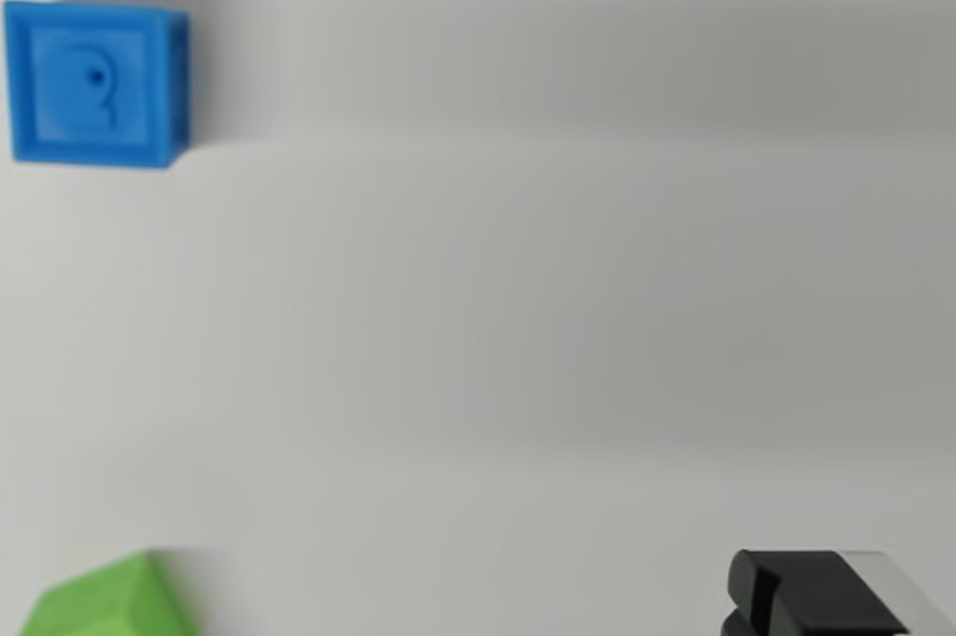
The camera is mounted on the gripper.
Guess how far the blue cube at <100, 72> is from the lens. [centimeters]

33.0

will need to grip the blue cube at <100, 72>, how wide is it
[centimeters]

6.4

